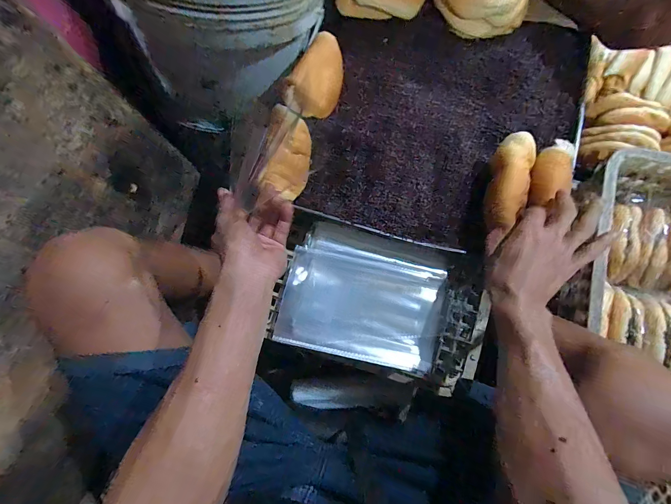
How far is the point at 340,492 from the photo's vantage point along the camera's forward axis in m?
0.343

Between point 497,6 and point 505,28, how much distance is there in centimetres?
4.5

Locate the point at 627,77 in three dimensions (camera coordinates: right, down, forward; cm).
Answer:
(60.4, -36.1, 66.2)

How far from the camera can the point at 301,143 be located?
48.5 cm

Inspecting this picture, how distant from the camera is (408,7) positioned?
19.28 inches

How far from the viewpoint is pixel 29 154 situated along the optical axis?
295 mm

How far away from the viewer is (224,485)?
26.2 centimetres

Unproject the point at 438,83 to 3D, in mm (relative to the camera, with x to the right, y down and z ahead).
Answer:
(158, -256, 488)

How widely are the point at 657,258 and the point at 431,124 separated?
43.9cm

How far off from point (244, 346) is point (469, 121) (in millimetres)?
442

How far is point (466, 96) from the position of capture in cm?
48.7

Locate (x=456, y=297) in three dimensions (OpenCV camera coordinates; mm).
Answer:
(190, 71, 501)

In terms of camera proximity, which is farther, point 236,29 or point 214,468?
point 236,29

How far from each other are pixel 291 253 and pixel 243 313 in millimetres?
201

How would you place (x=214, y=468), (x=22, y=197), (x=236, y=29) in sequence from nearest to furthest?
(x=214, y=468), (x=22, y=197), (x=236, y=29)

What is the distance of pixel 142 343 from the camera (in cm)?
33.5

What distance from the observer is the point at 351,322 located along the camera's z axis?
485mm

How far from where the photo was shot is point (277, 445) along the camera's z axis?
0.360 metres

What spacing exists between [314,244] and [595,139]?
63.2cm

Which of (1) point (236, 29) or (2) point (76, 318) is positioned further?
(1) point (236, 29)

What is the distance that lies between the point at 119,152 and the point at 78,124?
0.060m

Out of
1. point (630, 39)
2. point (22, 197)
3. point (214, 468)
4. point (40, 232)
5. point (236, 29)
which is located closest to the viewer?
point (214, 468)

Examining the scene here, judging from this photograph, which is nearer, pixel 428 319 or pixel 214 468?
pixel 214 468
